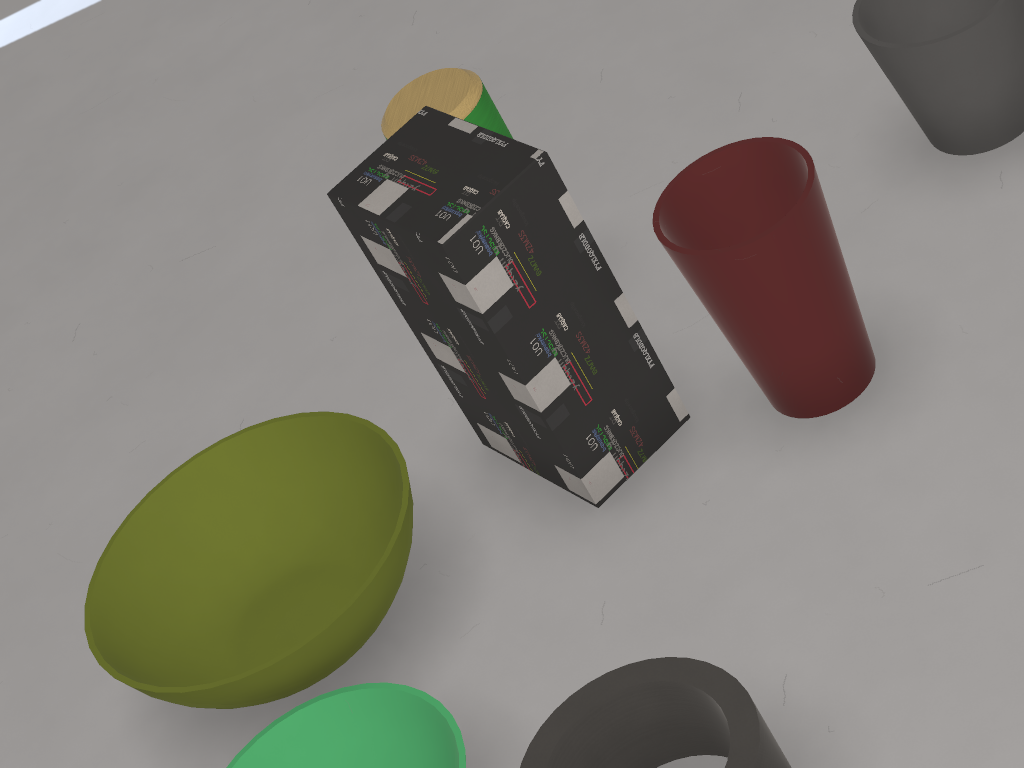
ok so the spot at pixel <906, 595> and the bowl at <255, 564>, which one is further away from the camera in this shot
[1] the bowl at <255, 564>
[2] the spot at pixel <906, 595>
[1]
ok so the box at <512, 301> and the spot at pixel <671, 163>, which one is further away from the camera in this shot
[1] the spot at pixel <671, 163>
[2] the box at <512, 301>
[1]
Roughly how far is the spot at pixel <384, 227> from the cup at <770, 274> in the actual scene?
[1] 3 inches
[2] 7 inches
[2]
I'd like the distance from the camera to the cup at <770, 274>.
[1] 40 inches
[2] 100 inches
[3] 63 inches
[1]
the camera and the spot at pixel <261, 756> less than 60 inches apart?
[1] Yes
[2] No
[1]
